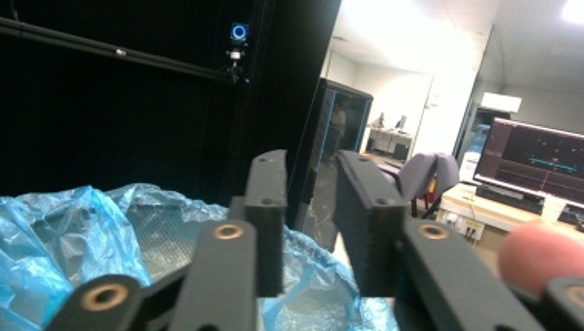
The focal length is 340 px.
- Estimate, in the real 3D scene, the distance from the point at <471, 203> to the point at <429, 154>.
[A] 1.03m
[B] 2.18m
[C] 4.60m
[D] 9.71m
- [B] 2.18m
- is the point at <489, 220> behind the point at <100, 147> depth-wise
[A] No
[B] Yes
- [B] Yes
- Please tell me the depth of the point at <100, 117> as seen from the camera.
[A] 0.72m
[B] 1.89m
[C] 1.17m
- [C] 1.17m
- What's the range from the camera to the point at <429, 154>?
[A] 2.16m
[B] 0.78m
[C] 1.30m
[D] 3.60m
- [D] 3.60m
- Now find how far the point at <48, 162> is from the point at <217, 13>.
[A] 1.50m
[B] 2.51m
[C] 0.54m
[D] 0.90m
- [D] 0.90m
